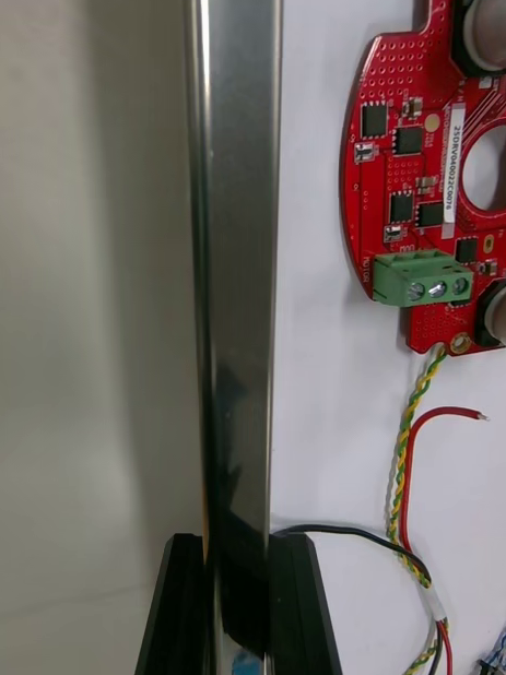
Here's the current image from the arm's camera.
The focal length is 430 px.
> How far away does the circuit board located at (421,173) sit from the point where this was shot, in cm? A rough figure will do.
About 11 cm from the camera.
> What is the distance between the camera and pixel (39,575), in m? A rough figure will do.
Depth: 0.11 m.
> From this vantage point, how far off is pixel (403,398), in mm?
Close to 137 mm.
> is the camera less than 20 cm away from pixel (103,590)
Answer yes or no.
Yes.
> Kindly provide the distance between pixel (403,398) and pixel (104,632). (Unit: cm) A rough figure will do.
The distance is about 12 cm.
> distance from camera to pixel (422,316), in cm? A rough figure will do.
About 12 cm.
